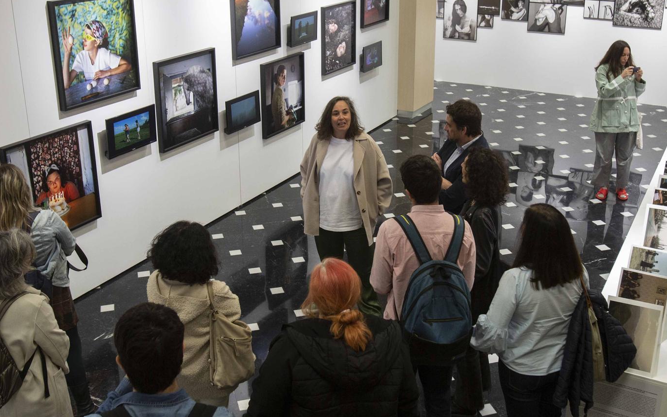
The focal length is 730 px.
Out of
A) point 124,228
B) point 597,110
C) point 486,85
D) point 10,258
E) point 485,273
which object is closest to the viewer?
point 10,258

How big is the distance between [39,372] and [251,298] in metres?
3.10

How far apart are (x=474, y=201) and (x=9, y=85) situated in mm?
3837

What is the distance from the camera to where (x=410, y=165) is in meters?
4.31

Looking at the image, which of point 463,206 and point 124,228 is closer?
point 463,206

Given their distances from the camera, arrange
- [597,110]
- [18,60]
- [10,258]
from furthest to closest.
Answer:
[597,110] > [18,60] > [10,258]

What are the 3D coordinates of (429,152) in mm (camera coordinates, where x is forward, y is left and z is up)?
(11076, -1471, 853)

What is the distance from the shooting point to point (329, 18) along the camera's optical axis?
1027cm

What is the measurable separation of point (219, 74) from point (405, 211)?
2701mm

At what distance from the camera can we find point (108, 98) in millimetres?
6829

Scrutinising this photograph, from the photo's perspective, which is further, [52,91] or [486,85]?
[486,85]

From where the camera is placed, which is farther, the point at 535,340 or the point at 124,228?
the point at 124,228

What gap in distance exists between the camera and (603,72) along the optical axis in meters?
8.64

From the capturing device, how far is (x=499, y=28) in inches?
595

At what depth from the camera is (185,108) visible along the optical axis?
782 centimetres

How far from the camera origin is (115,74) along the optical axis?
22.4 ft

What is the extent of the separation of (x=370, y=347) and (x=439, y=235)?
1308 millimetres

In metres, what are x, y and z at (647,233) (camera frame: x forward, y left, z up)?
(5.49, -2.40, -0.19)

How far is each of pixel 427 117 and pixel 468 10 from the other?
11.7 ft

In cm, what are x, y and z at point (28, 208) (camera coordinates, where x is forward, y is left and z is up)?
(452, 188, 0)

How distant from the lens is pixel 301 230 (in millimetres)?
8347

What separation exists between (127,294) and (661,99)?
11.2 metres

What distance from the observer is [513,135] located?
11.8 m
